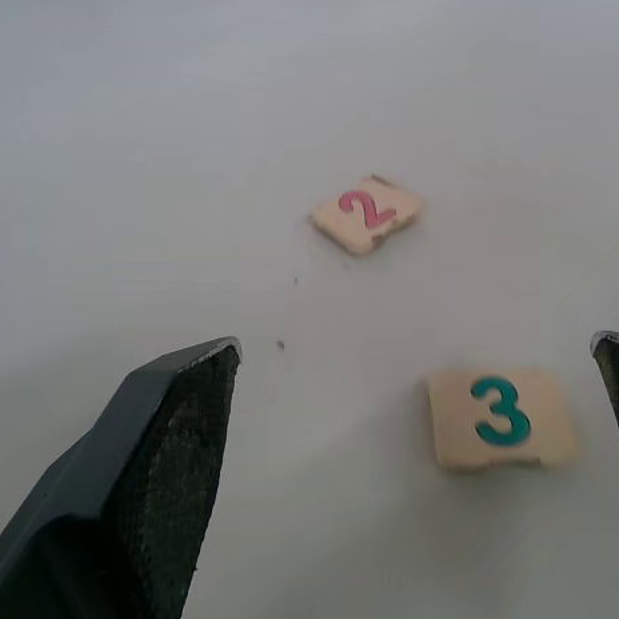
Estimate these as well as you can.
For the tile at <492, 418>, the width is 36 millimeters.
